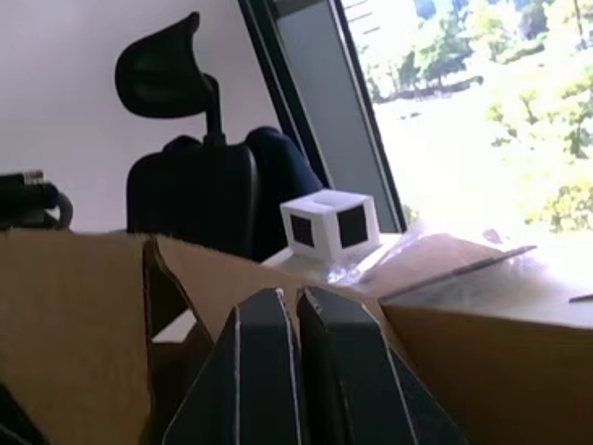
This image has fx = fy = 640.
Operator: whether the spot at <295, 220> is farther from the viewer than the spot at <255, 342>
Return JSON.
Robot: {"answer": true}
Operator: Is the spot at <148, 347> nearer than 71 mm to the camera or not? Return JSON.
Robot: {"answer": false}
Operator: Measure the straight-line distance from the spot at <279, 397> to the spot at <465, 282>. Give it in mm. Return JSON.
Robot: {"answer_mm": 499}
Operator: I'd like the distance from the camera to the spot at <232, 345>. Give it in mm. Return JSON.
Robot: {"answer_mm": 76}
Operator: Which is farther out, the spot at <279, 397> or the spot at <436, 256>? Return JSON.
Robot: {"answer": "spot at <436, 256>"}
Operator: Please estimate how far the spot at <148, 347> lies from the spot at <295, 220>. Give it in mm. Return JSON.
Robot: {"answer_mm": 663}
